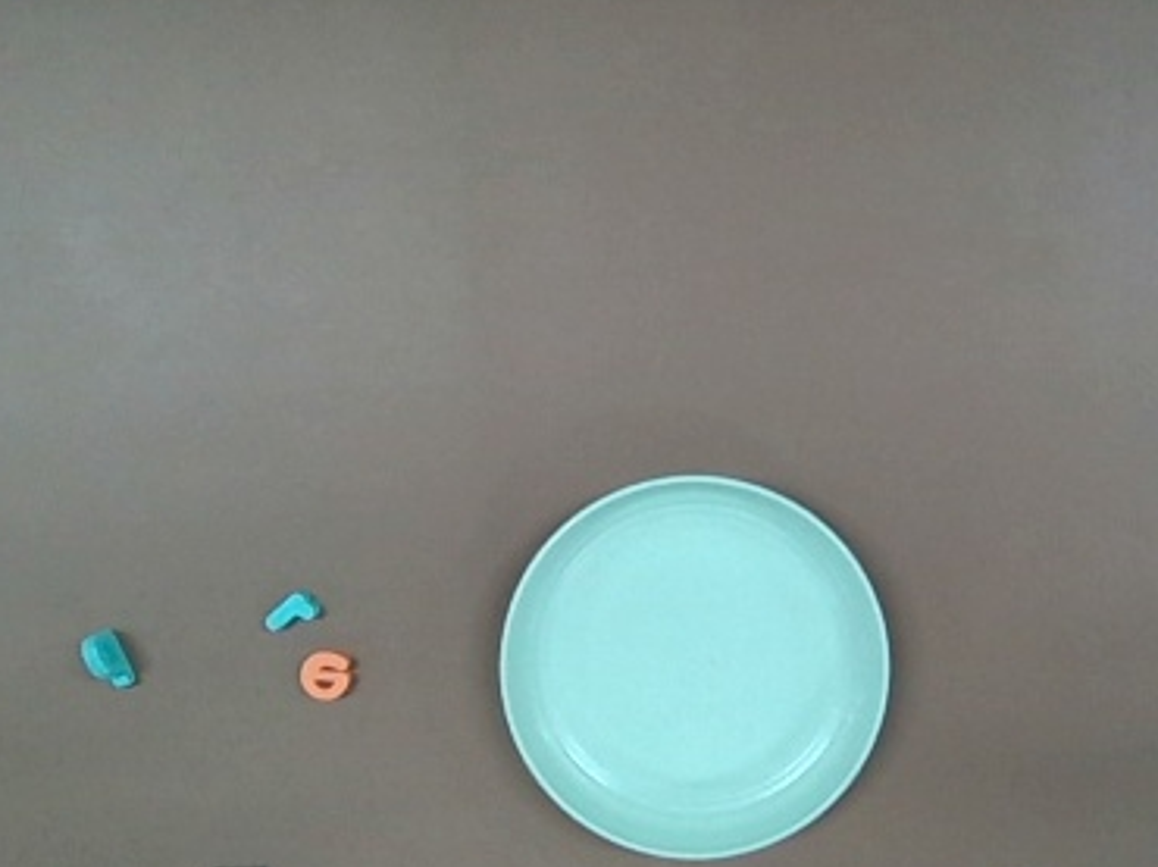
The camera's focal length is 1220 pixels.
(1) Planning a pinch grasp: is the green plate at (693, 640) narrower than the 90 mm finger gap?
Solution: No
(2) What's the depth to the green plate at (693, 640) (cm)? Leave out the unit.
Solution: 63.8
